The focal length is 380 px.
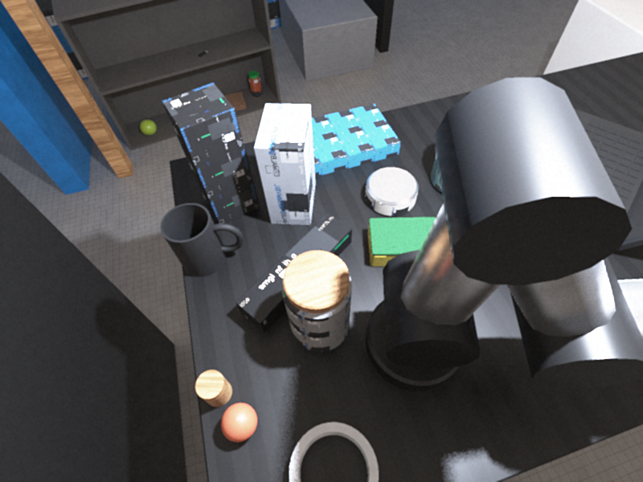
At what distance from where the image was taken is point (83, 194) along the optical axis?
1.786m

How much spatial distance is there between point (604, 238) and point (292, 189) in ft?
1.325

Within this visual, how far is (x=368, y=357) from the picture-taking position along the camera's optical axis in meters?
0.493

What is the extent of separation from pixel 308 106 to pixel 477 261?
38.2 centimetres

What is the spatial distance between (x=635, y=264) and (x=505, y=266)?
1.555 feet

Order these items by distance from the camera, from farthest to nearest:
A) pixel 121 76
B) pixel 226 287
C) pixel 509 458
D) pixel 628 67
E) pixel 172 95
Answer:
pixel 172 95
pixel 121 76
pixel 628 67
pixel 226 287
pixel 509 458

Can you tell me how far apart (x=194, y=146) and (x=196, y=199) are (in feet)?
0.608

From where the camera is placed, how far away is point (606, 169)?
0.657 metres

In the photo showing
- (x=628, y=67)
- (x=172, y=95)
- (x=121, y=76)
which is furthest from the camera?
(x=172, y=95)

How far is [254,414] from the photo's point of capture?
1.432 feet

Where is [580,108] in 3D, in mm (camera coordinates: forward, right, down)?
(772, 527, -269)

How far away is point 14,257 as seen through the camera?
2.052 ft

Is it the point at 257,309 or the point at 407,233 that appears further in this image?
the point at 407,233

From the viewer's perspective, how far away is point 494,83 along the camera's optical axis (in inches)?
9.70

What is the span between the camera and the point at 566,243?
0.218 m

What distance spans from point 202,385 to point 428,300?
0.915 ft

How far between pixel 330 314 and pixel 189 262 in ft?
0.795

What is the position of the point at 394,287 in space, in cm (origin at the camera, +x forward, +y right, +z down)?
(40.7, 7.8, 5.0)

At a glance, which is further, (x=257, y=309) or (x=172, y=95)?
(x=172, y=95)

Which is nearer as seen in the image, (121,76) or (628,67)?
(628,67)

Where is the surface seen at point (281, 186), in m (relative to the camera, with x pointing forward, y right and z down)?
(0.552, -0.058, -0.079)

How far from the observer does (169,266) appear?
1.541 m

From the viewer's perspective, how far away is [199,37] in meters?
1.889
